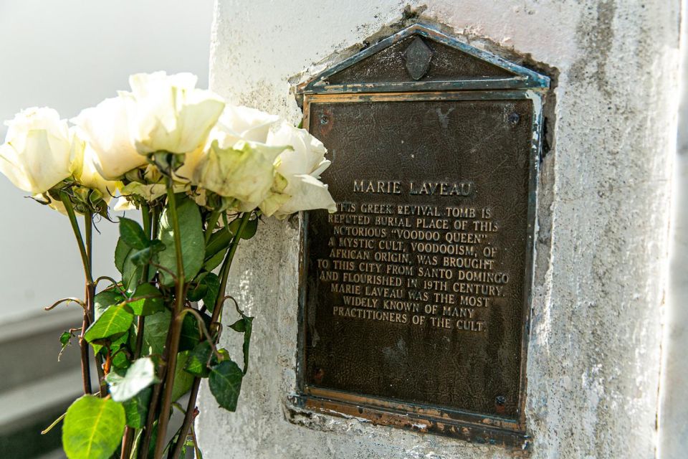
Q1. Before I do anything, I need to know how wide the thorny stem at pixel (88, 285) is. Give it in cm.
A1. Roughly 0.7 centimeters.

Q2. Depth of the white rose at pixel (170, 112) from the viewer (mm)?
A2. Approximately 612 millimeters.

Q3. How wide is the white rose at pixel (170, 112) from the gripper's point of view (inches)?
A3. 3.2 inches, roughly.

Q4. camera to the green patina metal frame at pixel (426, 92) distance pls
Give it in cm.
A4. 78.9 centimeters from the camera.

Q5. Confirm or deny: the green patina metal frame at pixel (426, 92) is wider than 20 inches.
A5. no

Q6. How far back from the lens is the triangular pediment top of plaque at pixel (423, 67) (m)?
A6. That's 0.789 meters.

